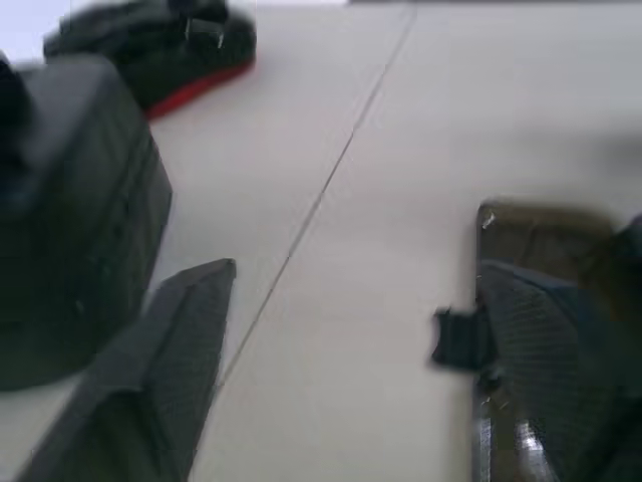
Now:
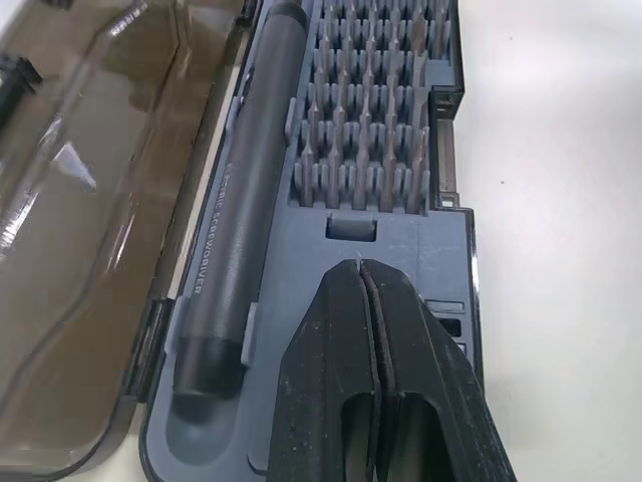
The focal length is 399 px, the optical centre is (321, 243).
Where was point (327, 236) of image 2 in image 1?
out of view
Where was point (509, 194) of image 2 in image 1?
out of view
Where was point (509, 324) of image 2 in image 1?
out of view
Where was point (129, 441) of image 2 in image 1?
out of view
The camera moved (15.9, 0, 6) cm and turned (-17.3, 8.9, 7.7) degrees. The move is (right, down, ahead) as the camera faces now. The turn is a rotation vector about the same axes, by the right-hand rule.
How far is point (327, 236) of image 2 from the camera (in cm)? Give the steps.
Same point in image 1: out of view, so can't triangulate
Depth ≈ 11.5 cm
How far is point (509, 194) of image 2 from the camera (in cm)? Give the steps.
Same point in image 1: out of view, so can't triangulate
Depth ≈ 12.9 cm
